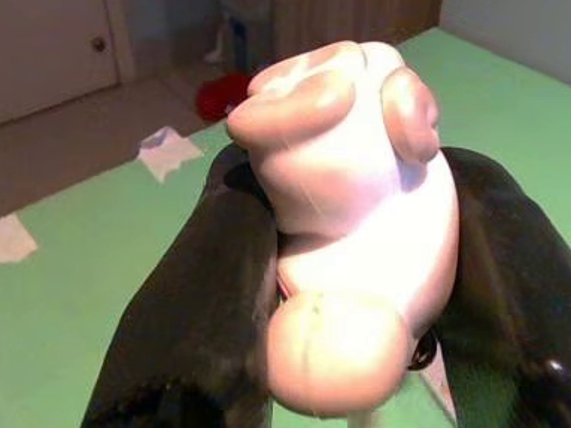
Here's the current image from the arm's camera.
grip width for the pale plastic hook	22 millimeters
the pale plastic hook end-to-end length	44 millimeters
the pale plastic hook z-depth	72 millimeters
